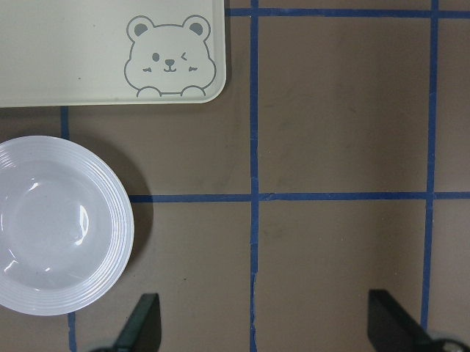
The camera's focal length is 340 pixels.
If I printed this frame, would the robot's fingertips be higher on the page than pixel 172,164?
No.
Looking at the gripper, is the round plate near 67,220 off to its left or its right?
Left, I think.
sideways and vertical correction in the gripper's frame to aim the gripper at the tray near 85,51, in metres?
Move 0.204 metres to the left and 0.184 metres up.
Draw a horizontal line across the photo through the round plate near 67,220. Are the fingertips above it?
No.
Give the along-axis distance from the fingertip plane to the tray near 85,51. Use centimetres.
The tray near 85,51 is 29.4 centimetres ahead.
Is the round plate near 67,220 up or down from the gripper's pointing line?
The gripper should go down.
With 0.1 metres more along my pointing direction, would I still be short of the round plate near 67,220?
yes
